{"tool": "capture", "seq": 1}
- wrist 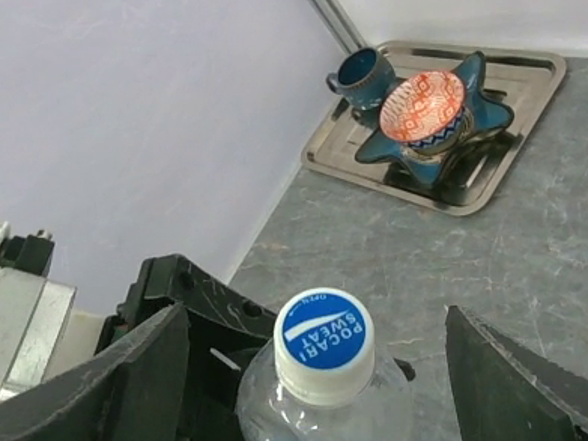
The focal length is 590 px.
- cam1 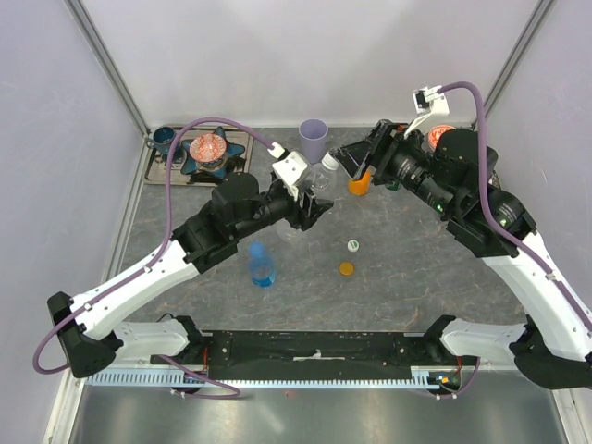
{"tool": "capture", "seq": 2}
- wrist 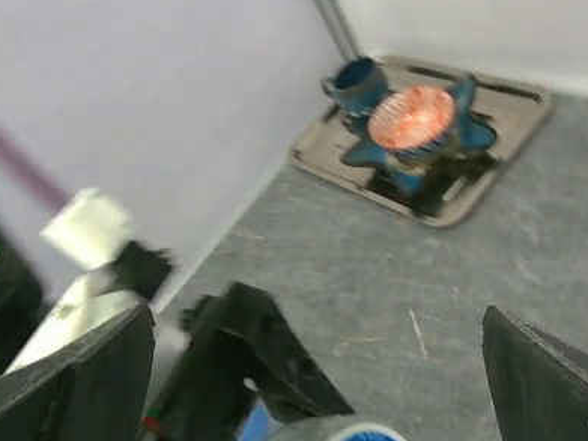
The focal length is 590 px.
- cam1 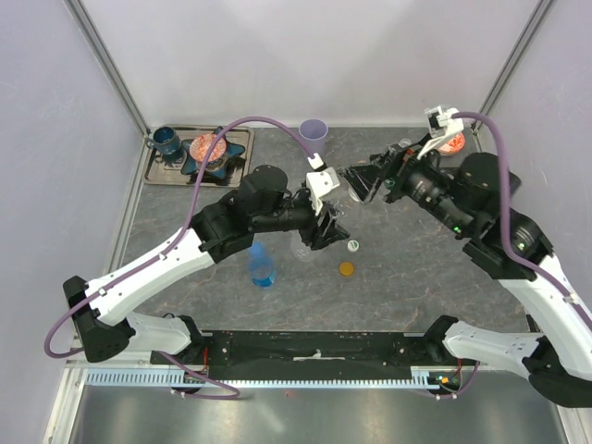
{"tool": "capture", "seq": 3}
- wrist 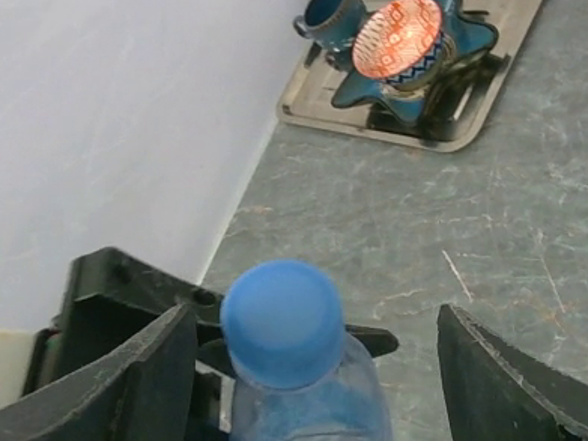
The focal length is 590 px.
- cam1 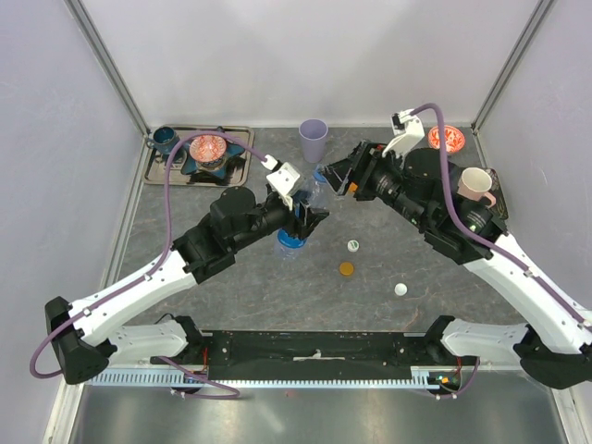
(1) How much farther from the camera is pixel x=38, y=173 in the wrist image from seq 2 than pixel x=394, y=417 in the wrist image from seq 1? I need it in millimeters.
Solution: 571
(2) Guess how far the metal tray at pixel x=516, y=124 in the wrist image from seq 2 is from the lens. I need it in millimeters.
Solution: 779
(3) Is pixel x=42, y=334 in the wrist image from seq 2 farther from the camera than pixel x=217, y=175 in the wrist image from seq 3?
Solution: no
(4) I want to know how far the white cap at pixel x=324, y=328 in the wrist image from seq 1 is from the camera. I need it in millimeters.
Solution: 172
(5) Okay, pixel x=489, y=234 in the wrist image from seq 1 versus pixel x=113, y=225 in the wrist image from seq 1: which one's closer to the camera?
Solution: pixel x=489, y=234 in the wrist image from seq 1
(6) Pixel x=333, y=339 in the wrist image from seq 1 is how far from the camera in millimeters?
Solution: 170
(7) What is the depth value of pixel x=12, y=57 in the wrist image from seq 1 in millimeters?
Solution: 711
